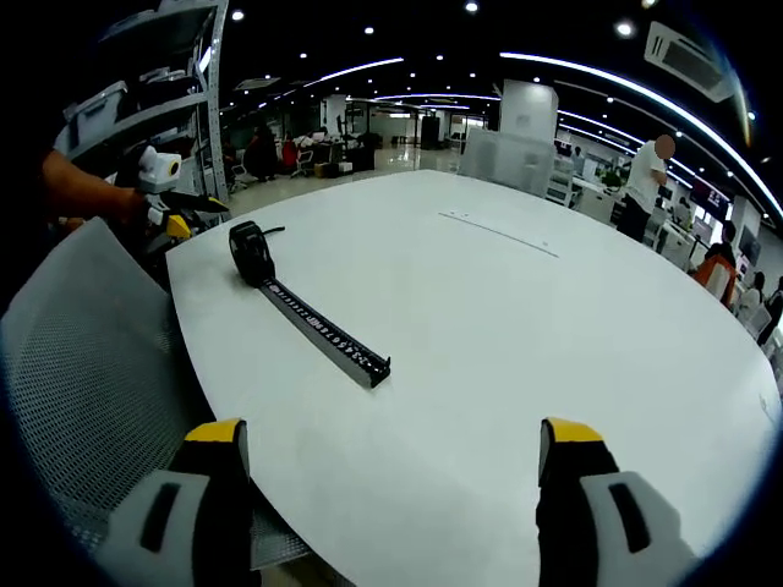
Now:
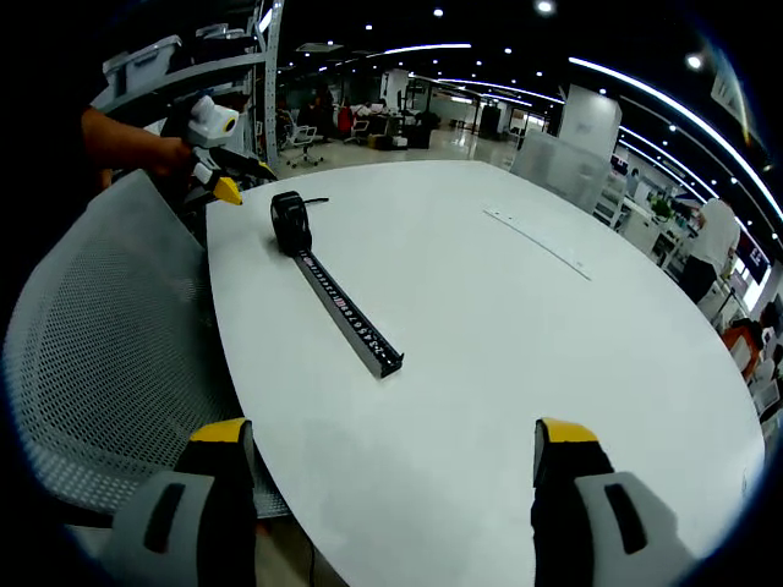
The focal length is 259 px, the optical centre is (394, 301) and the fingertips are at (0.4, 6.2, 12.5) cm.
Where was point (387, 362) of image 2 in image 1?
[374, 370]
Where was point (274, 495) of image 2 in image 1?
[287, 536]
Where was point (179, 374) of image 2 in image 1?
[158, 420]
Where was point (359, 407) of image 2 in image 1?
[353, 418]
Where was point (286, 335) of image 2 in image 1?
[264, 363]
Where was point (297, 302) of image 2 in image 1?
[269, 329]
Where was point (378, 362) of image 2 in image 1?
[365, 372]
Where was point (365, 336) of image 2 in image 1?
[346, 350]
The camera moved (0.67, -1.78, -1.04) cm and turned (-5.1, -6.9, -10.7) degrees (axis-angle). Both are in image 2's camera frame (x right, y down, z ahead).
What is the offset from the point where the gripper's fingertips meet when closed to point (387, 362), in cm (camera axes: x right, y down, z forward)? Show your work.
Match in image 1: (374, 370)
Lens distortion: small
Corrected for the turn = (374, 370) rotated by (5.1, 6.9, 10.7) degrees = (395, 344)
Shift in y = 344 - 362 = -18 px
Pixels from centre = 344 - 301 = 43 px
Depth = (focal length * move down - pixels from centre * move ahead) / shift = (259 * (-1.78) - 43 * (-1.04)) / (-18) = (-461.02 - (-44.72)) / (-18) = -416.3 / (-18) = 23.1 cm
Right of the camera = (x - centre x) * depth / focal length = (387 - 394) * 23.1 / 259 = -0.6 cm
Down from the camera = (y - centre y) * depth / focal length = (362 - 301) * 23.1 / 259 = 5.4 cm
From the fingertips = (right, down, depth) - fingertips = (-0.6, 5.4, 23.1) - (0.4, 6.2, 12.5) = (-1.0, -0.8, 10.6) cm
If I closed now, would that point be between the fingertips? no
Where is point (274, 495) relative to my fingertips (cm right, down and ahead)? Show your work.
Match in image 1: (287, 536)
Lens distortion: too large to triangulate
Depth ~ 14.7 cm
Right of the camera ~ -9.6 cm
Down from the camera ~ 15.6 cm
From the fingertips = (right, down, depth) - fingertips = (-9.6, 15.6, 14.7) - (0.4, 6.2, 12.5) = (-10.0, 9.4, 2.2) cm
If I closed now, would that point be between the fingertips? no
